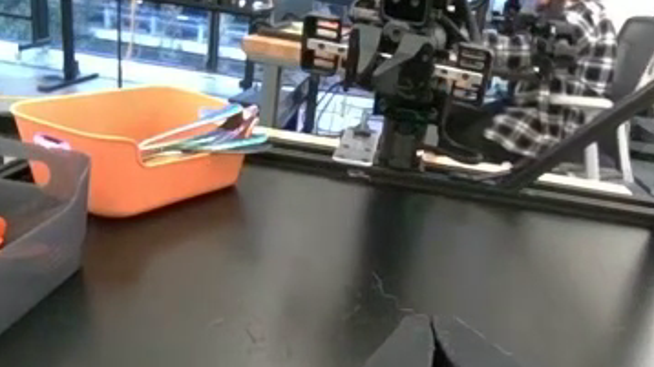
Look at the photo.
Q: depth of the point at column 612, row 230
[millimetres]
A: 682 mm.
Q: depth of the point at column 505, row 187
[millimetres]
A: 730 mm.
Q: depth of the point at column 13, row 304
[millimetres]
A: 374 mm.
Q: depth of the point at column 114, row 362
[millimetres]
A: 355 mm.
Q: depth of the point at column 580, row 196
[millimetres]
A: 748 mm.
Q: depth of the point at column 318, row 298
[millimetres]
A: 453 mm.
